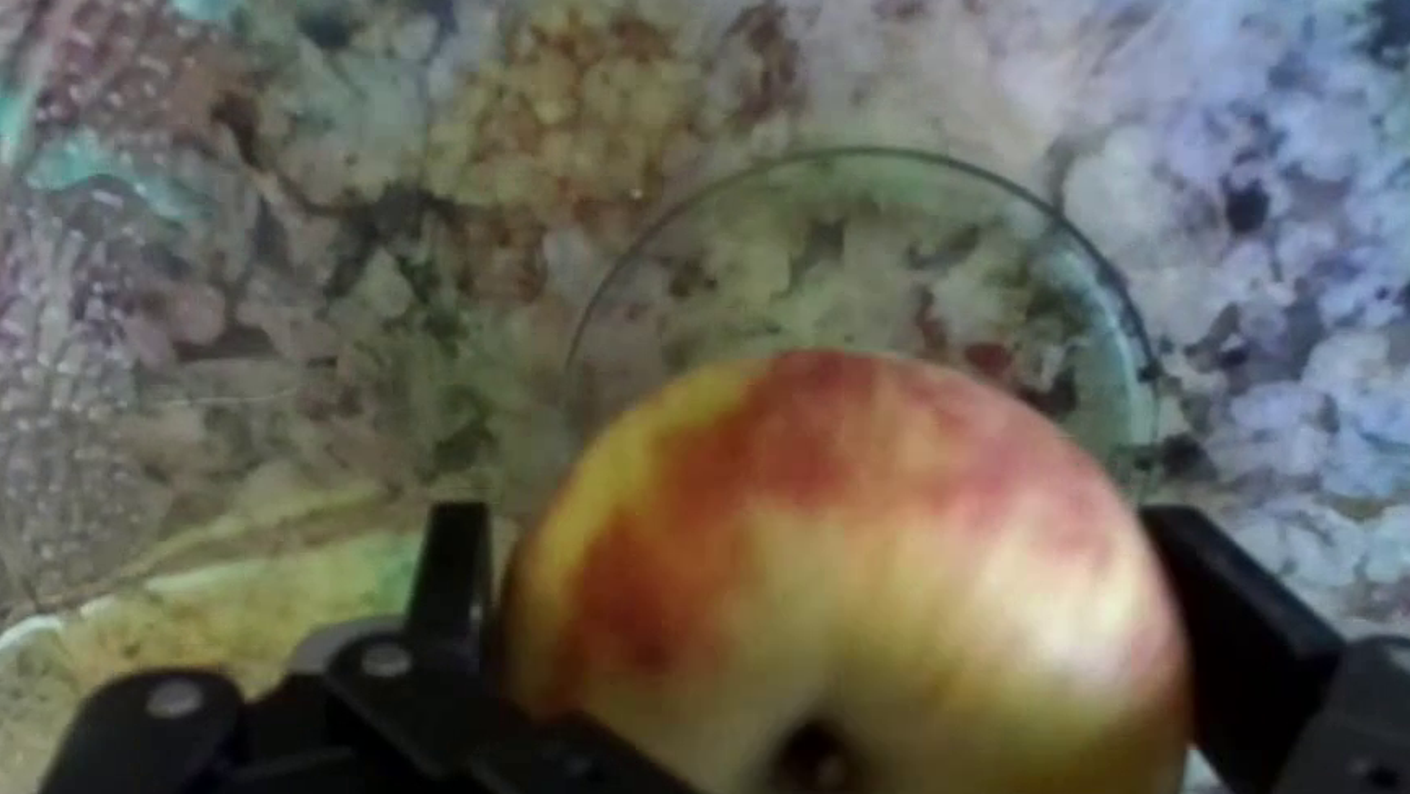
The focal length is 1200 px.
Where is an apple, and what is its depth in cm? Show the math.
Position in the image: (840, 594)
Edge pixels: (504, 582), (1166, 585)
Size in pixels = √((1166 − 504)² + (585 − 582)²) = 662 px
Real size ≈ 7.3 cm
Distance from the camera = focal length × real size / size in pixels = 1200 × 7.3 / 662 = 13.2 cm
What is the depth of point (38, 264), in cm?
19.3
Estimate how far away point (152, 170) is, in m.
0.187
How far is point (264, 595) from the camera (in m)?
0.214
